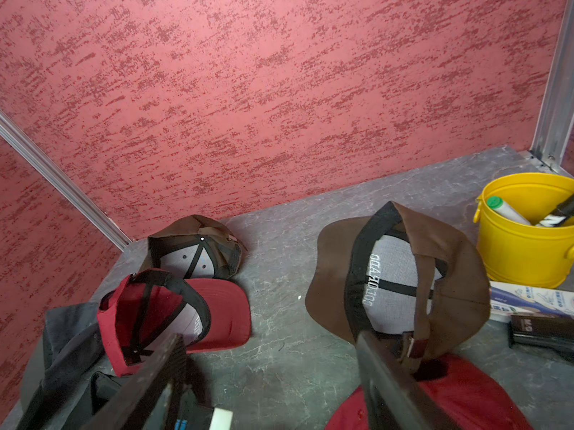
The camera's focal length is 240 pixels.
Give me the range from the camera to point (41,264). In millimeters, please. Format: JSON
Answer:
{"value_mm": 635}
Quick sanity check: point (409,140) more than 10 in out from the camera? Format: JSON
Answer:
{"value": true}
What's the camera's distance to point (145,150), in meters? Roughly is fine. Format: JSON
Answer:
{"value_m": 0.62}
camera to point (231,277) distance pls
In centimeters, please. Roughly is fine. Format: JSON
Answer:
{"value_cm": 55}
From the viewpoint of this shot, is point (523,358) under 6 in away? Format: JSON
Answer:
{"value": false}
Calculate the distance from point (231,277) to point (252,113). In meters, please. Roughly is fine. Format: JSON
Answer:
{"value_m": 0.35}
